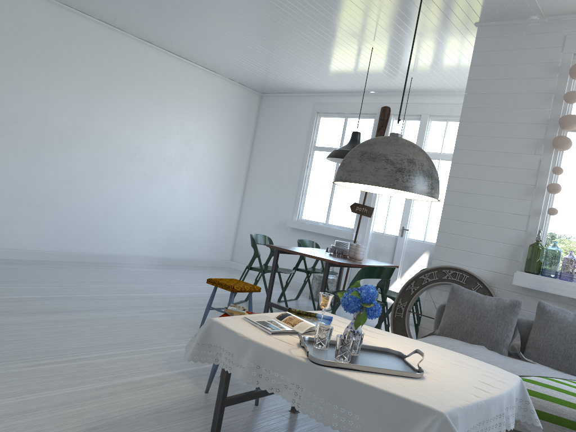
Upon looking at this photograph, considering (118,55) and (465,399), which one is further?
(118,55)

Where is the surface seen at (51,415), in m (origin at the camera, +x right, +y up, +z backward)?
(-1.34, -1.08, -2.82)

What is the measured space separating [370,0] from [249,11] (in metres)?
1.62

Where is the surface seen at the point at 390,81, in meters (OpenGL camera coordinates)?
(1.61, 2.25, -7.84)

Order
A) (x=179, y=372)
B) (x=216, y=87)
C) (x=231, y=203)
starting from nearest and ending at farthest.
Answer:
(x=179, y=372), (x=216, y=87), (x=231, y=203)

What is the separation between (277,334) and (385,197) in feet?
19.9

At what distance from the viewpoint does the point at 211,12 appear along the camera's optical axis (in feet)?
20.7

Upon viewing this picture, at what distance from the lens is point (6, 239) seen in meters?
6.96

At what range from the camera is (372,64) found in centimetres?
719

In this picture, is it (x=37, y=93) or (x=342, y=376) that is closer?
(x=342, y=376)

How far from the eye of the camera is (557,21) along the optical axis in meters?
4.76

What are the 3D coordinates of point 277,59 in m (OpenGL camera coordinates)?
(-0.16, 2.58, -7.77)

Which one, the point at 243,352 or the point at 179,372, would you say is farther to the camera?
the point at 179,372

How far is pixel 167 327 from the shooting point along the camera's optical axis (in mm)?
5065

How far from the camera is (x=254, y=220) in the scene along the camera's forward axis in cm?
1015

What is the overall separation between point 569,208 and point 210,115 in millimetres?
6569

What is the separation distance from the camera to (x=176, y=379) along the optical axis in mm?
3699

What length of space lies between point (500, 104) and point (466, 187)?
0.88 m

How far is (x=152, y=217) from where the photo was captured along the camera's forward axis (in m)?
8.77

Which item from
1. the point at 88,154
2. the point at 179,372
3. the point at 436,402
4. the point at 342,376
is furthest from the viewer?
the point at 88,154

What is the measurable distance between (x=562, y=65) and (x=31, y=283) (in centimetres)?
611

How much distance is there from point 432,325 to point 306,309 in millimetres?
2495

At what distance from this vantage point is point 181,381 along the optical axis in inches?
145
